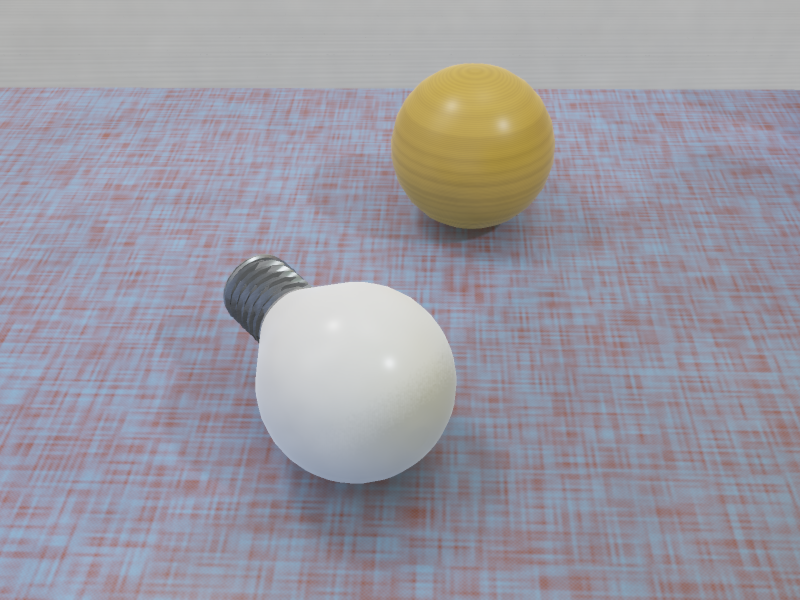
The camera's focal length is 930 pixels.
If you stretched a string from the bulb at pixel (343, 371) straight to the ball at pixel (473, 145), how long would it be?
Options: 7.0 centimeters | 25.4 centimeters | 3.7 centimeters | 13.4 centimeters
13.4 centimeters
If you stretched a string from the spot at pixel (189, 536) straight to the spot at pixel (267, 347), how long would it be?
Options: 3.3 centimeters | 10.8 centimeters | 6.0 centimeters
6.0 centimeters
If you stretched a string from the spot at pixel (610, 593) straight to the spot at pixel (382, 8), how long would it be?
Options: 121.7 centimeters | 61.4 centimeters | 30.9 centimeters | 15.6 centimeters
61.4 centimeters
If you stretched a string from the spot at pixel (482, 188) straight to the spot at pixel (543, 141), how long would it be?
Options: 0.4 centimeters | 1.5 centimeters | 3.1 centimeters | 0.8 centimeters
3.1 centimeters
